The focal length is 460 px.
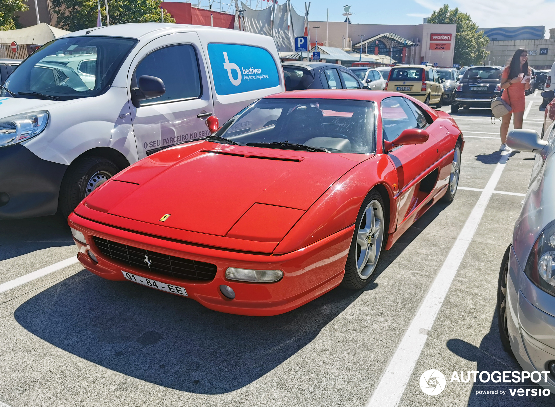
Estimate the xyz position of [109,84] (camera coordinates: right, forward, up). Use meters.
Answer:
(-1.58, 4.35, 1.12)

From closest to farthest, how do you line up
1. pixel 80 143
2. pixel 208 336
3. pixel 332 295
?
pixel 208 336, pixel 332 295, pixel 80 143

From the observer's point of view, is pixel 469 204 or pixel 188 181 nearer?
pixel 188 181

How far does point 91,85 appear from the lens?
4.39 m

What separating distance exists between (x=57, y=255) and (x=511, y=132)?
3.56 metres

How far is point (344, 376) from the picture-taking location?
228 cm

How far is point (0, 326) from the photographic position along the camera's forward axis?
8.87 feet

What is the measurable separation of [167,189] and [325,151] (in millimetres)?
1178

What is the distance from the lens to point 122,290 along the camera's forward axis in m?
3.16

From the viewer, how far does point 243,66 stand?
5.75 metres

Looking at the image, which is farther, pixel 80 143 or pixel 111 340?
pixel 80 143

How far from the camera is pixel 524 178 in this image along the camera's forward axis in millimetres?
6461

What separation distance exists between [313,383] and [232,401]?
0.40m

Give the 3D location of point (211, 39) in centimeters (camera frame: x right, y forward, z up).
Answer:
(-75, 530, 188)

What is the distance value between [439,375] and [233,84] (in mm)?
4207

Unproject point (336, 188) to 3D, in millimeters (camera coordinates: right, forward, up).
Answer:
(359, 2789, 93)

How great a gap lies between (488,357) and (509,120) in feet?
23.8

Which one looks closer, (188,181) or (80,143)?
(188,181)

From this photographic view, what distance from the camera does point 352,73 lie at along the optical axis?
895cm

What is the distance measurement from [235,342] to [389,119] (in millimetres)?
2283

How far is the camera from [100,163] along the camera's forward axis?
4.22 m

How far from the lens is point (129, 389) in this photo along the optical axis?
2.18 metres

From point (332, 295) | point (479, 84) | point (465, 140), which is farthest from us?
point (479, 84)
